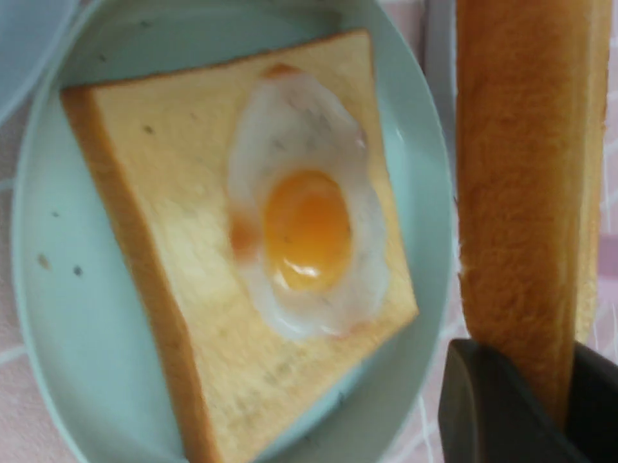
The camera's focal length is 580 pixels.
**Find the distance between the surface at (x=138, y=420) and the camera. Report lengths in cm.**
The camera is 16.4 centimeters from the surface at (x=138, y=420).

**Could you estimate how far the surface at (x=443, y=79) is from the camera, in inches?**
10.5 inches or so.

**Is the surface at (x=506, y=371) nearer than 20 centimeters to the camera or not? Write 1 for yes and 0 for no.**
1

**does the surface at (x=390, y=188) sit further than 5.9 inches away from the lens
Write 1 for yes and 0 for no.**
1

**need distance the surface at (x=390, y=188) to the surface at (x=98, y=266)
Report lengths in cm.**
About 11.7 centimeters.

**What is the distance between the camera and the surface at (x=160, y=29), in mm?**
171 millimeters from the camera.

